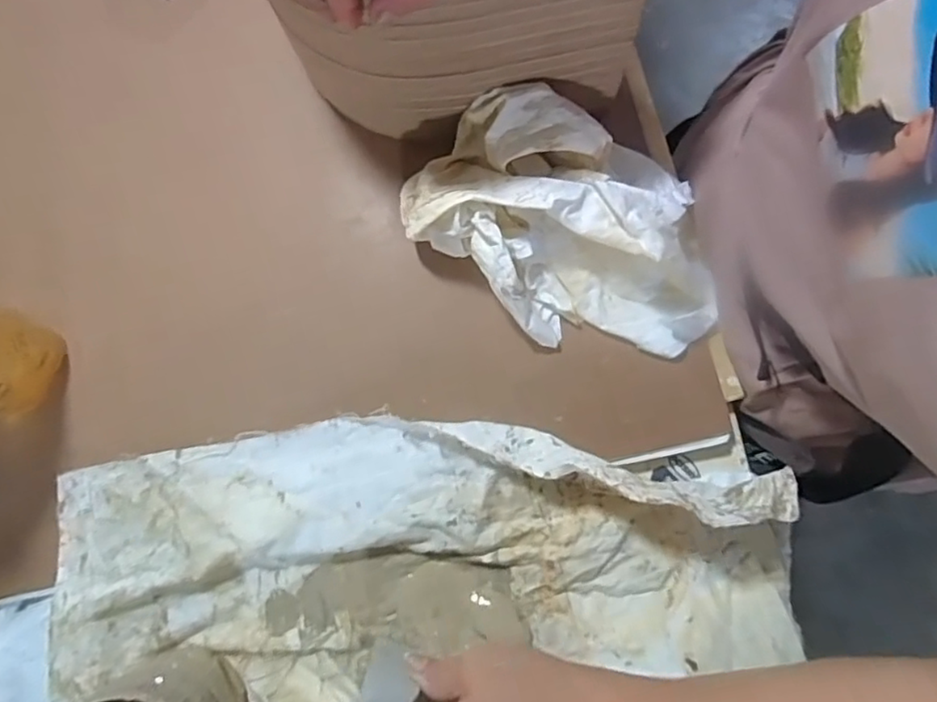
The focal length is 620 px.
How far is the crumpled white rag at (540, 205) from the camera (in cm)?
42.0
